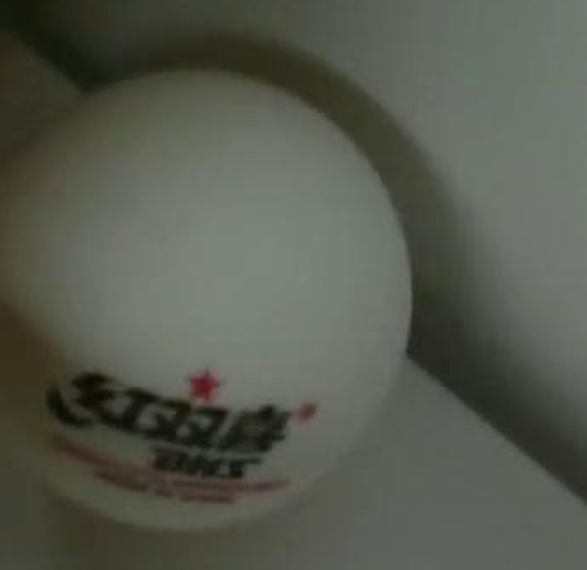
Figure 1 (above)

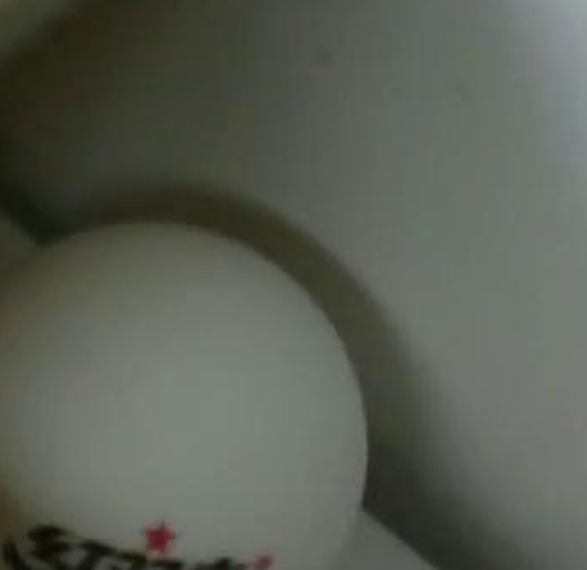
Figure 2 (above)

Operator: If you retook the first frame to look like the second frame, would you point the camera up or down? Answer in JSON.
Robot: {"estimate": "up"}
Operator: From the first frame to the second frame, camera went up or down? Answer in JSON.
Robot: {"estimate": "up"}
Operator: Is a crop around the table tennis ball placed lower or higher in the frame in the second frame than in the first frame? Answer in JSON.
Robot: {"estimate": "lower"}
